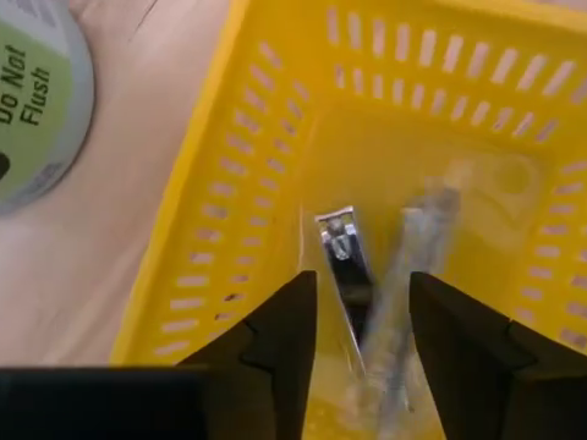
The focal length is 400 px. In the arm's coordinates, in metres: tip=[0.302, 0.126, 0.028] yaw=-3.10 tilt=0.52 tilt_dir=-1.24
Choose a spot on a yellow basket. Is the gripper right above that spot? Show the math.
Yellow basket: at (487, 183)
Going straight down, the gripper lands at: (371, 290)
Error right in the picture ~ 0.042 m
Error up in the picture ~ 0.036 m
Picture right, in the arm's axes = (cos(yaw), sin(yaw)) = (cos(-3.10), sin(-3.10)) = (-0.999, -0.042)
Picture up, in the arm's axes = (-sin(yaw), cos(yaw)) = (0.042, -0.999)
Move = error right * picture right + error up * picture up = 0.042 * (-0.999, -0.042) + 0.036 * (0.042, -0.999) = (-0.040, -0.038) m
Target = tip + move = (0.302, 0.126) + (-0.040, -0.038) = (0.262, 0.088) m
Length of the move = sqrt((-0.040)**2 + (-0.038)**2) = 0.055 m
Lined up (within 0.02 m)? 0.055 >= 0.02, so no
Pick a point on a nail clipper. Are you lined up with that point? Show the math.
Nail clipper: at (345, 249)
Going straight down, the gripper lands at: (371, 290)
Error right in the picture ~ -0.008 m
Error up in the picture ~ 0.013 m
Picture right, in the arm's axes = (cos(yaw), sin(yaw)) = (cos(-3.10), sin(-3.10)) = (-0.999, -0.042)
Picture up, in the arm's axes = (-sin(yaw), cos(yaw)) = (0.042, -0.999)
Move = error right * picture right + error up * picture up = -0.008 * (-0.999, -0.042) + 0.013 * (0.042, -0.999) = (0.009, -0.013) m
Target = tip + move = (0.302, 0.126) + (0.009, -0.013) = (0.311, 0.113) m
Length of the move = sqrt(0.009**2 + (-0.013)**2) = 0.016 m
Lined up (within 0.02 m)? 0.016 < 0.02, so yes
